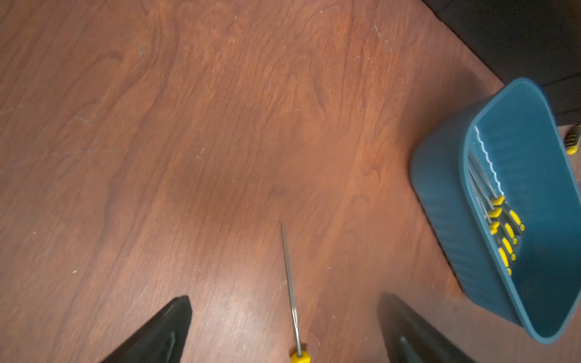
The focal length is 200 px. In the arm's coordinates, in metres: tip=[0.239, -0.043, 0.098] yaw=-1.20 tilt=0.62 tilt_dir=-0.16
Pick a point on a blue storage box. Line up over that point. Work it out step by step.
Blue storage box: pixel (507, 129)
Going straight down, the gripper lands at: (252, 251)
Offset right in the image ~ 0.315 m
Offset up in the image ~ 0.123 m
Image right, in the arm's axes = (cos(yaw), sin(yaw)) = (cos(-1.20), sin(-1.20)) = (0.362, -0.932)
Image up, in the arm's axes = (-sin(yaw), cos(yaw)) = (0.932, 0.362)
Move = offset right * image right + offset up * image up = 0.315 * (0.362, -0.932) + 0.123 * (0.932, 0.362) = (0.229, -0.249) m
New position = tip + move = (0.239, -0.043) + (0.229, -0.249) = (0.468, -0.292) m
Distance to move = sqrt(0.229**2 + (-0.249)**2) = 0.338 m
Lined up before moving (within 0.02 m)? 0.338 >= 0.02, so no
